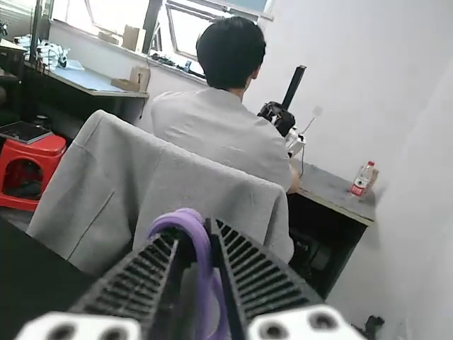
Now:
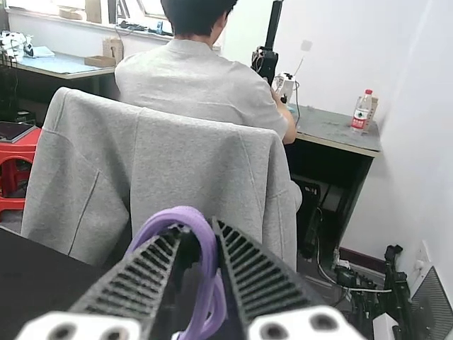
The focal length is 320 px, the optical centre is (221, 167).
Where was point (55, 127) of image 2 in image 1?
[85, 143]
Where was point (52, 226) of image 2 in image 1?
[57, 232]
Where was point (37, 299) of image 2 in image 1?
[33, 299]
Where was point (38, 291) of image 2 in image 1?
[35, 292]
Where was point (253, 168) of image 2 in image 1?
[256, 215]
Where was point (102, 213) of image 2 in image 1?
[108, 230]
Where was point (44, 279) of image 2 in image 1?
[43, 282]
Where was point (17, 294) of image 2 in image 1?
[15, 291]
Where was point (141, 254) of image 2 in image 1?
on the gripper
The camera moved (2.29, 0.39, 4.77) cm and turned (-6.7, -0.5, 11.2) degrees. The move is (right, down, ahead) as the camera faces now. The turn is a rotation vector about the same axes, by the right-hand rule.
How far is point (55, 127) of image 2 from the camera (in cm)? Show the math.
In image 1: (85, 143)
Lens distortion: small
Corrected for the turn = (85, 143) rotated by (6.7, 0.5, -11.2) degrees = (81, 132)
Parallax in x = 81 - 55 = 26 px
Pixels from centre = 81 - 221 = -140 px
Depth = (focal length * move right - pixels from centre * move ahead) / parallax = (320 * 2.29 - (-140) * 4.77) / 26 = (732.8 - (-667.8)) / 26 = 1400.6 / 26 = 53.9 cm
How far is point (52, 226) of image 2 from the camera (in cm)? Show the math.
In image 1: (57, 232)
Lens distortion: small
Corrected for the turn = (57, 232) rotated by (6.7, 0.5, -11.2) degrees = (76, 223)
Parallax in x = 76 - 52 = 24 px
Pixels from centre = 76 - 221 = -145 px
Depth = (focal length * move right - pixels from centre * move ahead) / parallax = (320 * 2.29 - (-145) * 4.77) / 24 = (732.8 - (-691.65)) / 24 = 1424.45 / 24 = 59.4 cm
